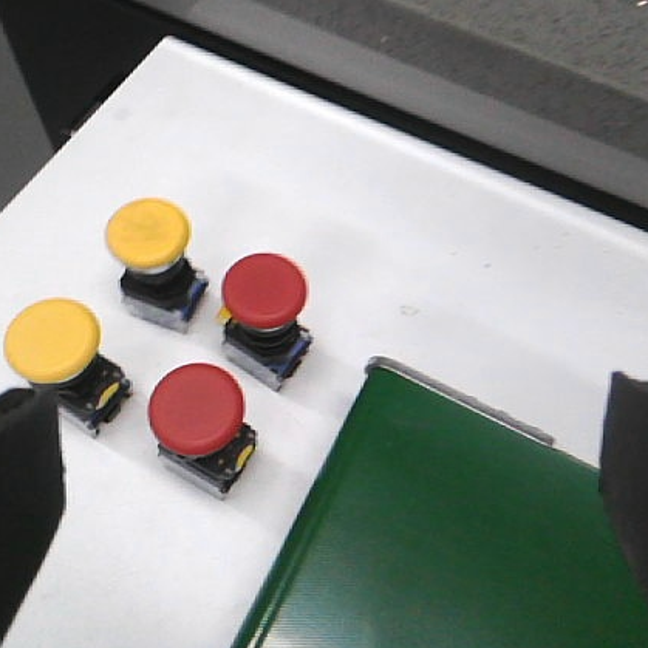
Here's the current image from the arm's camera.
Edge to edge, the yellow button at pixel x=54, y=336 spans 3.8 cm.
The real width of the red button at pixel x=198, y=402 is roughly 3.7 cm.
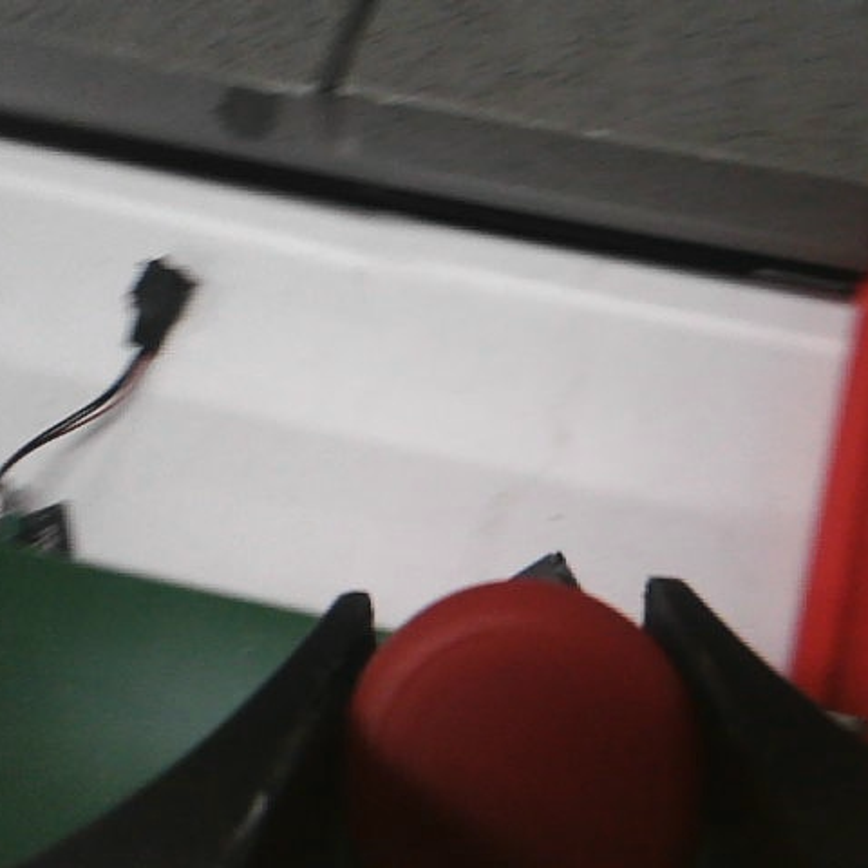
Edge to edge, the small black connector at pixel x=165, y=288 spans 2.1 cm.
